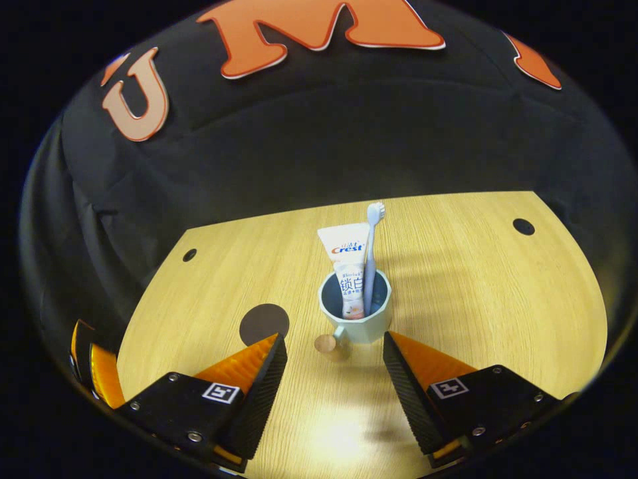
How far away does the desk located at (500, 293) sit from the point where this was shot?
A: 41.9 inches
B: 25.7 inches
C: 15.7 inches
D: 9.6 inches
D
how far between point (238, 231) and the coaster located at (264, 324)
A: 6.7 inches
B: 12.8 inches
B
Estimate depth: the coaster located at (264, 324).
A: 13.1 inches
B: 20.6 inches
A
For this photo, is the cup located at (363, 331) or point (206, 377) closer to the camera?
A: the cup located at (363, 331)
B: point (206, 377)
B
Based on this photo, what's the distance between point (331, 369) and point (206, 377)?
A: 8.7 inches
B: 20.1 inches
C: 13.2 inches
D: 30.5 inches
A
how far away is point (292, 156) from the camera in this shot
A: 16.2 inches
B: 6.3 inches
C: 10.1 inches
A
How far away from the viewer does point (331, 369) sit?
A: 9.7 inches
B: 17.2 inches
A
